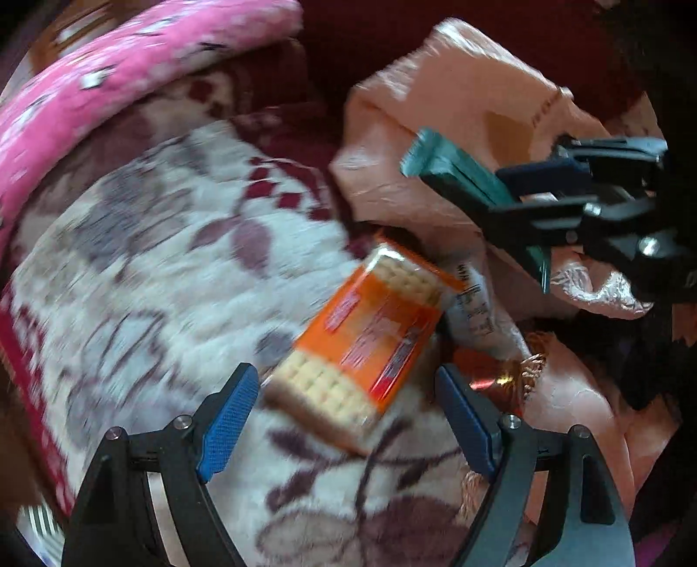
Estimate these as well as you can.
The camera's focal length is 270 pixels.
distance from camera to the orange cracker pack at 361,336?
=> 13.9 centimetres
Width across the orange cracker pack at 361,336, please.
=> 5.9 centimetres
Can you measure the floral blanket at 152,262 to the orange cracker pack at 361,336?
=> 16.5 centimetres
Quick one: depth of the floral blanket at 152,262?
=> 16.4 centimetres
